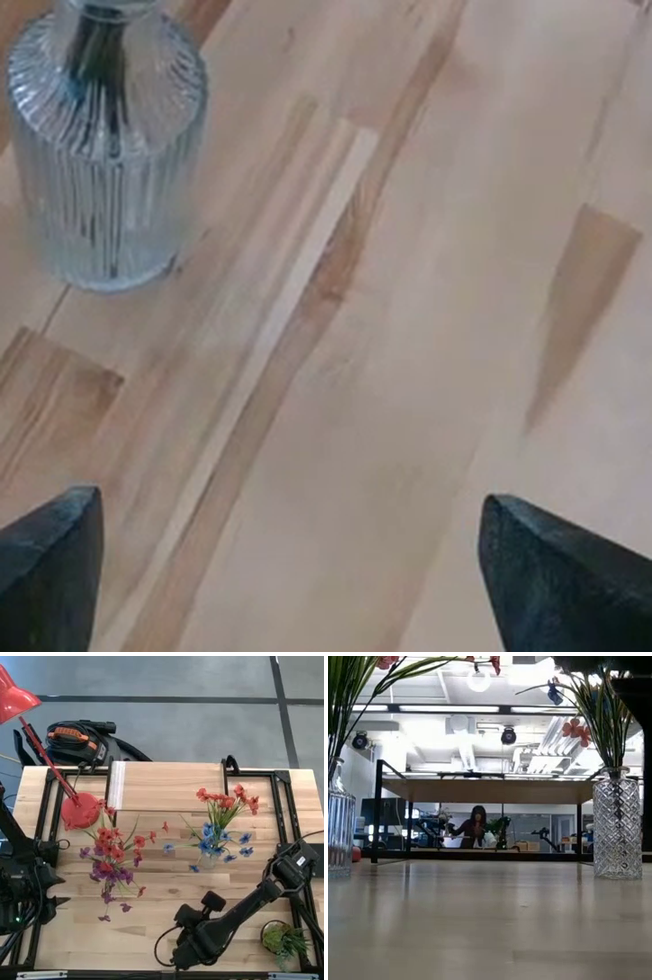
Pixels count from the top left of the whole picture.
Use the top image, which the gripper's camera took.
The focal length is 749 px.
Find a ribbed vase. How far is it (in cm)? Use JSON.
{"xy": [107, 141], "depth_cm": 21.0}
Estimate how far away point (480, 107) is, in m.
0.34
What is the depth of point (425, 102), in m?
0.34
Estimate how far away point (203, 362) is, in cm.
28.5
